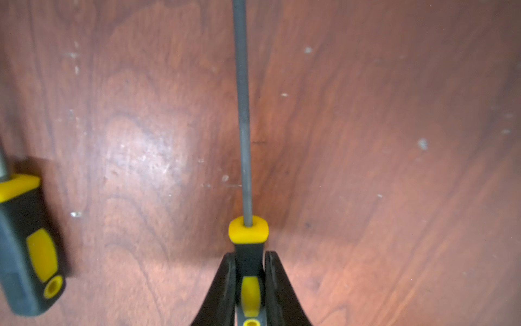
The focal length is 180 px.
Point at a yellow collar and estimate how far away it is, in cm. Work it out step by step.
Position in the image: (247, 229)
Edges: (228, 231), (268, 229)
Size in pixels = sqrt((268 - 228)^2 + (231 - 229)^2) = 40 px
True size: about 1.9 cm
Distance = focal length * true size / size in pixels = 180 * 1.9 / 40 = 8.6 cm
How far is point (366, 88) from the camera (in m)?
0.082
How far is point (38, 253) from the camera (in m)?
0.078
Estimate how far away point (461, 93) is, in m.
0.089
